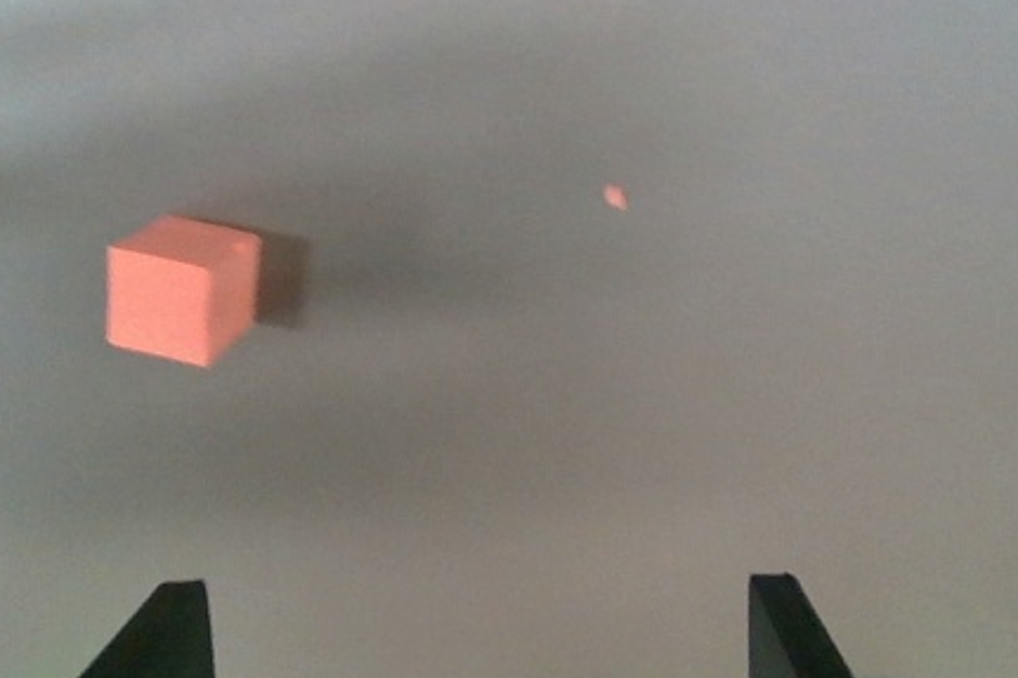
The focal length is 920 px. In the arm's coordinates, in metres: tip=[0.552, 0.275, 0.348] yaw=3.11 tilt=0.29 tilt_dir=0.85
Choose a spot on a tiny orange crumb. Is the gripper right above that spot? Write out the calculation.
Tiny orange crumb: pixel (615, 197)
Going straight down, the gripper lands at: (638, 149)
Offset right in the image ≈ -0.012 m
Offset up in the image ≈ -0.026 m
Image right, in the arm's axes = (cos(yaw), sin(yaw)) = (cos(3.11), sin(3.11)) = (-1.000, 0.032)
Image up, in the arm's axes = (-sin(yaw), cos(yaw)) = (-0.032, -1.000)
Move = offset right · image right + offset up · image up = -0.012 · (-1.000, 0.032) + (-0.026) · (-0.032, -1.000) = (0.013, 0.026) m
Goal = tip + move = (0.552, 0.275) + (0.013, 0.026) = (0.565, 0.301) m
Length of the move = √(0.013² + 0.026²) = 0.029 m
Lined up (within 0.02 m)? 0.029 ≥ 0.02, so no
